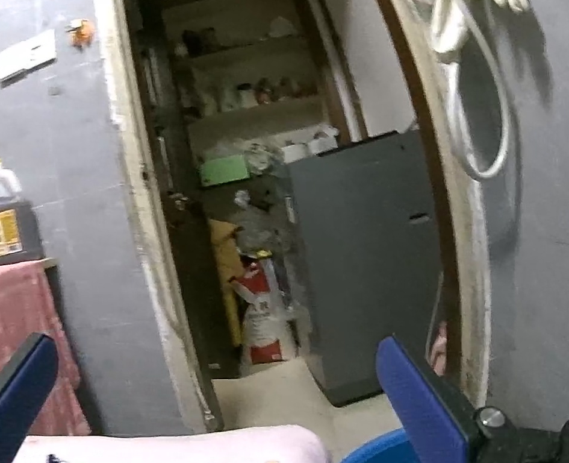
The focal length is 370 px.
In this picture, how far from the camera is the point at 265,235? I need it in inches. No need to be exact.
69in.
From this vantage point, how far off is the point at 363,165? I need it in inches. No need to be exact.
Looks like 45in.
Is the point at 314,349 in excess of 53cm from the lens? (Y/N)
Y.
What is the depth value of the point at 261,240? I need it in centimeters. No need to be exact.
Roughly 175cm.
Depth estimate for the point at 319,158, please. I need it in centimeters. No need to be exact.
Looks like 111cm.
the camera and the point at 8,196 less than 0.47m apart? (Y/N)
N.
